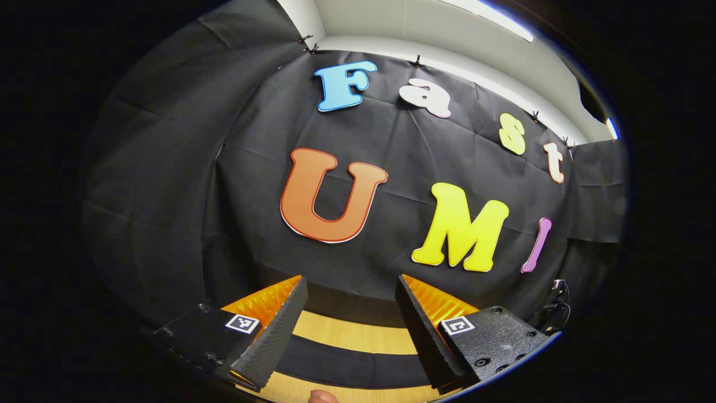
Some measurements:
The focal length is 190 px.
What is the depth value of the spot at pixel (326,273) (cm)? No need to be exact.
52cm
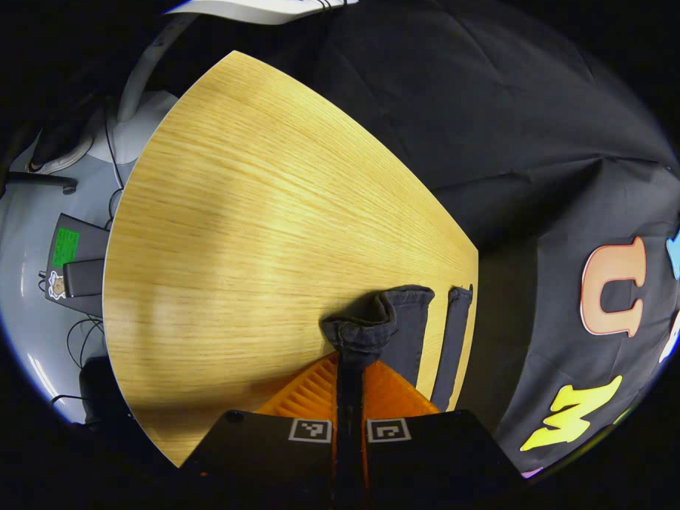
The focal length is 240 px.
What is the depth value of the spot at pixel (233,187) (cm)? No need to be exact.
10cm
